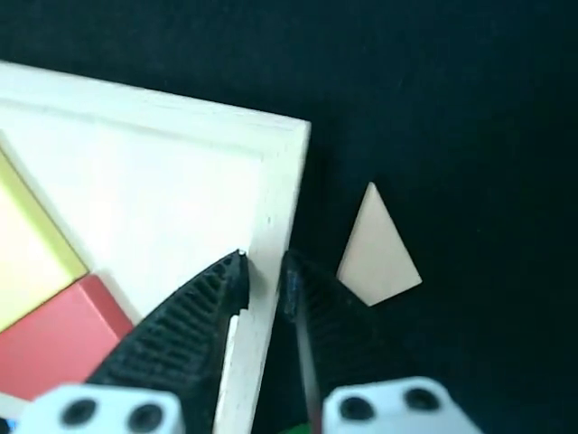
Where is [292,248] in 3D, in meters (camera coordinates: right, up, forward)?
(0.003, -0.013, 0.138)

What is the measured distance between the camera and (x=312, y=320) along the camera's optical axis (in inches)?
3.93

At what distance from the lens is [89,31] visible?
0.432ft

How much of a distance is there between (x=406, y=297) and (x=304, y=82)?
3.11 inches

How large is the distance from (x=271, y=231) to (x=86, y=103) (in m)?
0.07

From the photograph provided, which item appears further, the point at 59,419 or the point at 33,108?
the point at 33,108

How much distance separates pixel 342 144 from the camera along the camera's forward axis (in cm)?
13.2

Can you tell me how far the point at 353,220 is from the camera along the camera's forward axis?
136 millimetres

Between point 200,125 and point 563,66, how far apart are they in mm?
110

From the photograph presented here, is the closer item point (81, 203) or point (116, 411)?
point (116, 411)

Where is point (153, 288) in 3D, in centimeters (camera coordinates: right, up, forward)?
(-4.6, -2.7, 14.4)

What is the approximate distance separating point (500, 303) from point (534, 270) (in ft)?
0.05

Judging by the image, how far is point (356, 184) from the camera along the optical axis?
0.13 meters

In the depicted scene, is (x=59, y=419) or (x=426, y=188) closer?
(x=59, y=419)

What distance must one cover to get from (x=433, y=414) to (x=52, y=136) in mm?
137

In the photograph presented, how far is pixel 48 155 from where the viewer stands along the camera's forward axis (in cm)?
14.0

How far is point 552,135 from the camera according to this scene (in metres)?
0.13

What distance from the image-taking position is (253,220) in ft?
0.44

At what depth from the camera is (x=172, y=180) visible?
0.14 meters

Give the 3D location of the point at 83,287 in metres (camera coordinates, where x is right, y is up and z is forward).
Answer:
(-0.068, -0.026, 0.141)

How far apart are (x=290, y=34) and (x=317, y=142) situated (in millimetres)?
34
